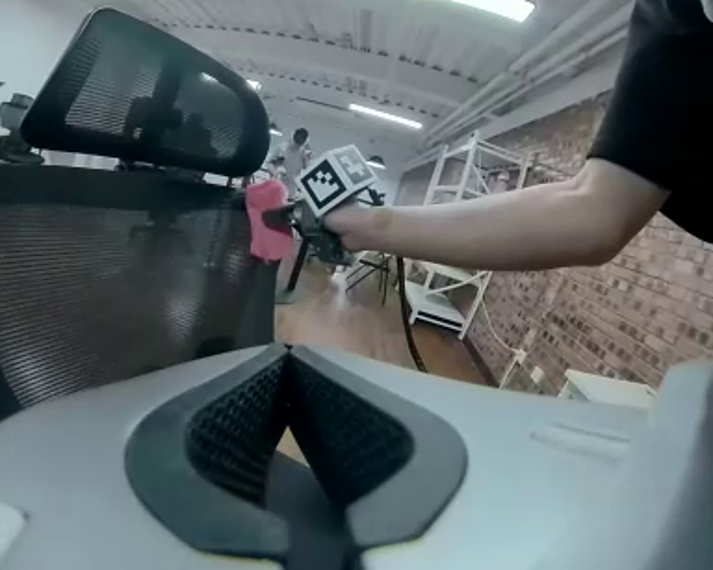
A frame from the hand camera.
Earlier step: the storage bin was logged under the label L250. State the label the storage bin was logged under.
The storage bin was logged under the label L250.
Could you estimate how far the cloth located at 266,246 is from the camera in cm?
46 cm
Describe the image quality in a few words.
Wide-angle, slightly soft and hazy.
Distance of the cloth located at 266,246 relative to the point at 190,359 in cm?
22 cm
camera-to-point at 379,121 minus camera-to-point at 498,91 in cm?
193 cm
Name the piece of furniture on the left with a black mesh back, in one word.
Chair
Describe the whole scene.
A person in a dark short-sleeved top reaches in from the right, holding a device topped with a black-and-white marker cube next to a soft pink item by a black mesh office chair. The room has a wooden floor, a brick wall, white shelving and strip lights on the ceiling. Dark gripper jaws with textured inner faces fill the lower foreground.
